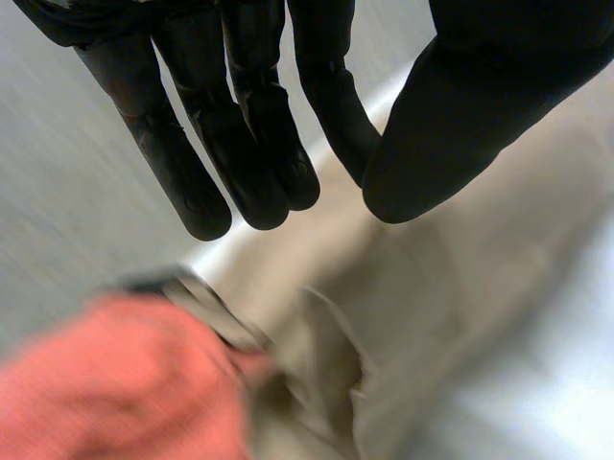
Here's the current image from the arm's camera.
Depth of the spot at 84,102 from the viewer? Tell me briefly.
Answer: Maybe 65.8 cm.
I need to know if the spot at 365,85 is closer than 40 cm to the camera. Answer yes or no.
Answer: no
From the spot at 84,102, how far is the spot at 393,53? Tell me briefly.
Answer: I'd say 72.2 cm.
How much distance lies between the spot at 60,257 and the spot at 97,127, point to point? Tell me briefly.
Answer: Approximately 24.2 cm.
